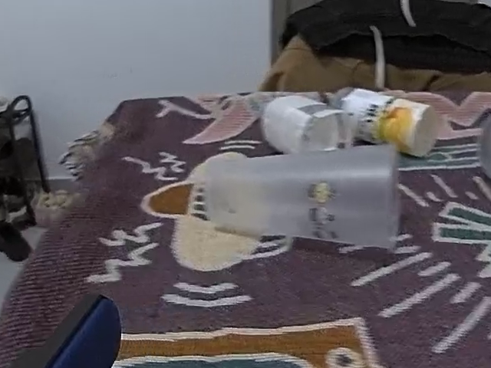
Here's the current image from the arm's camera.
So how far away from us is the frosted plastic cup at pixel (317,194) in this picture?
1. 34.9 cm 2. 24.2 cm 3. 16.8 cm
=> 1
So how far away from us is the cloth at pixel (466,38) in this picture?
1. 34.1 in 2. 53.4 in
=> 1
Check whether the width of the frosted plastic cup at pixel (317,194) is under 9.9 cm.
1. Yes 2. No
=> 1
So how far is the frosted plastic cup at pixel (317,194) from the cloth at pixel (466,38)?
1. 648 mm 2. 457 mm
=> 1
